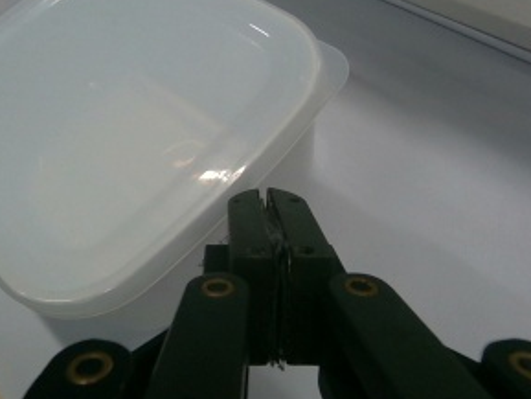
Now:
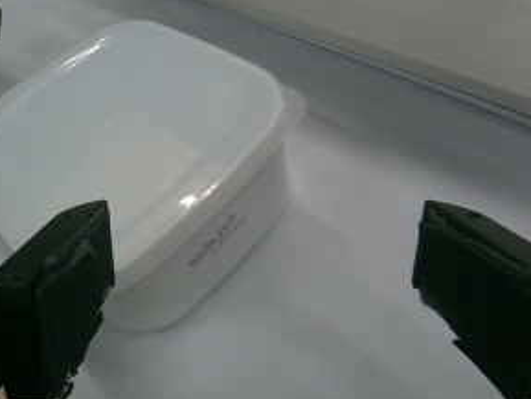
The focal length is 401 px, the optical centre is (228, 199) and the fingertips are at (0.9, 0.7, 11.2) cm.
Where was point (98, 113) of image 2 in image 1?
[84, 67]
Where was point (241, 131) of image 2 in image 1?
[271, 99]
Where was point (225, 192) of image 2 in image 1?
[251, 177]
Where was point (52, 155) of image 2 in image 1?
[26, 123]
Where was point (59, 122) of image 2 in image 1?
[34, 78]
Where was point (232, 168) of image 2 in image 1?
[261, 148]
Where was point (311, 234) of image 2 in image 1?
[340, 217]
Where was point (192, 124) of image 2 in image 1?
[206, 85]
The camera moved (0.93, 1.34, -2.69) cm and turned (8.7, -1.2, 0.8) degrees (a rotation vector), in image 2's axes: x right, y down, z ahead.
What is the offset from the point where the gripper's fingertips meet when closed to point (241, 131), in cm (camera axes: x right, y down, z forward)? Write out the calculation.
Match in image 1: (271, 99)
Lens distortion: small
Without the rotation = (271, 99) rotated by (-8.7, 1.2, -0.8) degrees = (277, 161)
Parallax in x = 277 - 241 = 36 px
Pixels from centre = 277 - 228 = 49 px
Depth = (focal length * move right - pixels from centre * move ahead) / parallax = (401 * 0.93 - 49 * (-2.69)) / 36 = (372.93 - (-131.81)) / 36 = 504.74 / 36 = 14.0 cm
Right of the camera = (x - centre x) * depth / focal length = (241 - 228) * 14.0 / 401 = 0.5 cm
Down from the camera = (y - centre y) * depth / focal length = (131 - 199) * 14.0 / 401 = -2.4 cm
From the fingertips = (right, down, depth) - fingertips = (0.5, -2.4, 14.0) - (0.9, 0.7, 11.2) = (-0.4, -3.1, 2.8) cm
If I closed now, would that point be between the fingertips? no
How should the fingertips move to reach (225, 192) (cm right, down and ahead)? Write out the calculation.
Match in image 1: (251, 177)
Lens distortion: small
Without the rotation = (251, 177) rotated by (-8.7, 1.2, -0.8) degrees = (260, 238)
Parallax in y = 238 - 192 = 46 px
Pixels from centre = 238 - 199 = 39 px
Depth = (focal length * move down - pixels from centre * move ahead) / parallax = (401 * 1.34 - 39 * (-2.69)) / 46 = (537.34 - (-104.91)) / 46 = 642.25 / 46 = 14.0 cm
Right of the camera = (x - centre x) * depth / focal length = (225 - 228) * 14.0 / 401 = -0.1 cm
Down from the camera = (y - centre y) * depth / focal length = (192 - 199) * 14.0 / 401 = -0.2 cm
From the fingertips = (right, down, depth) - fingertips = (-0.1, -0.2, 14.0) - (0.9, 0.7, 11.2) = (-1.0, -0.9, 2.8) cm
If I closed now, would that point be between the fingertips? no
